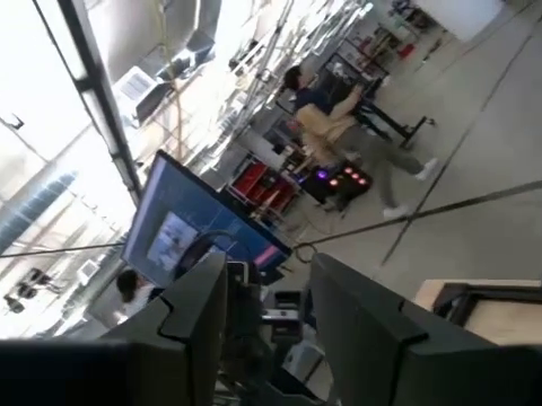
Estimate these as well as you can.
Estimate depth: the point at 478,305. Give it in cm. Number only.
69.9
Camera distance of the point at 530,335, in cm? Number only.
57.3
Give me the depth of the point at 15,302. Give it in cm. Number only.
399.1
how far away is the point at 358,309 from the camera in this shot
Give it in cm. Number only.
7.5
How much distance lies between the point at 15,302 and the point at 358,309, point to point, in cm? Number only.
507.3
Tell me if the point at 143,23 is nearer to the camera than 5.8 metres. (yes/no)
Yes
